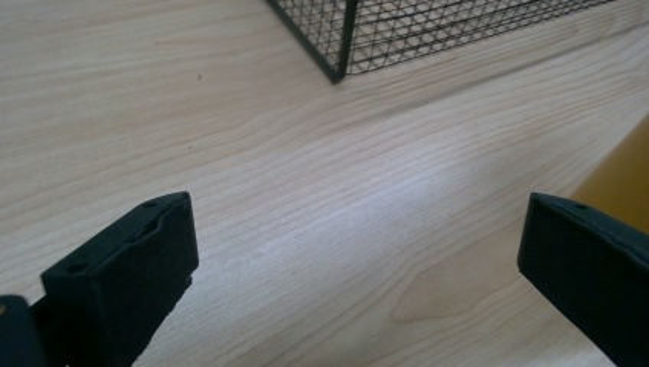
### Is the surface at (198, 98) less than 0.1 meters from the camera?
No.

### Is the surface at (72, 193) less than 0.1 meters from the camera?
No.

### Is the surface at (499, 51) less than 0.1 meters from the camera?
No.

